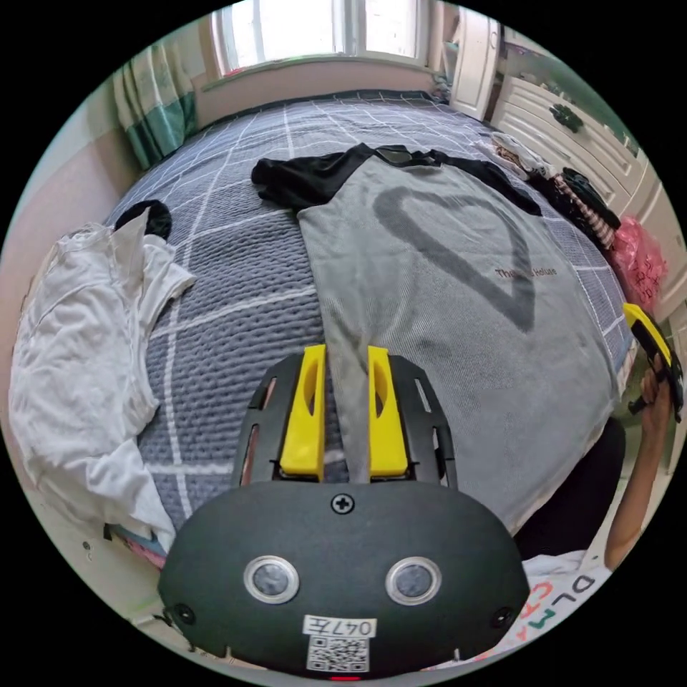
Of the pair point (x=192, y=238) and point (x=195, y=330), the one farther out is point (x=192, y=238).
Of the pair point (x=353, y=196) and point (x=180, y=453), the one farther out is point (x=353, y=196).
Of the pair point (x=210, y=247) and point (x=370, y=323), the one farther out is point (x=210, y=247).
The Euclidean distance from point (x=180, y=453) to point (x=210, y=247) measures 316 millimetres.
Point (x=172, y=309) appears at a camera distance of 230 millimetres.
